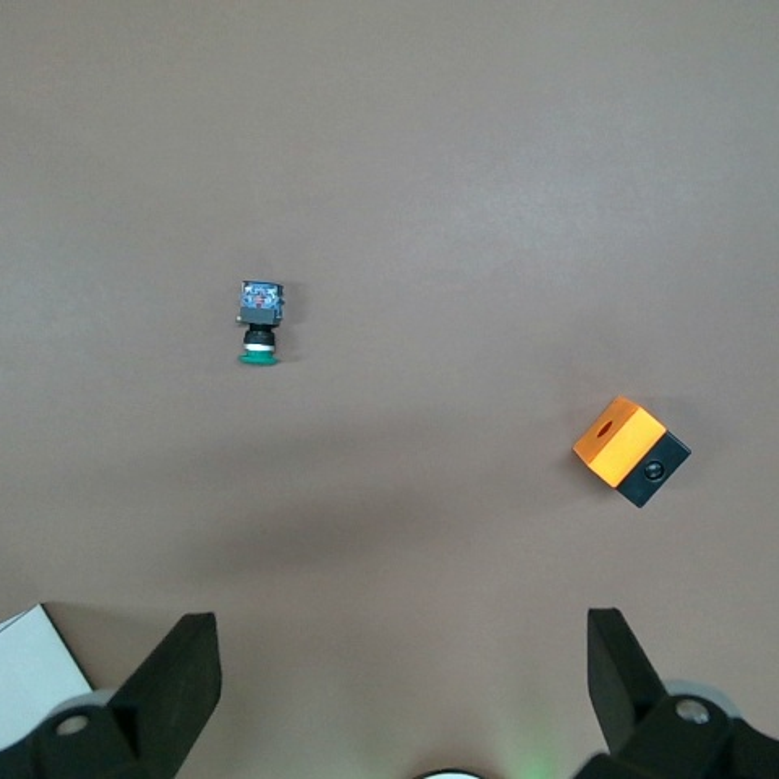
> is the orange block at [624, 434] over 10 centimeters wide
Nope
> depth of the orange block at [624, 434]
56.7 centimeters
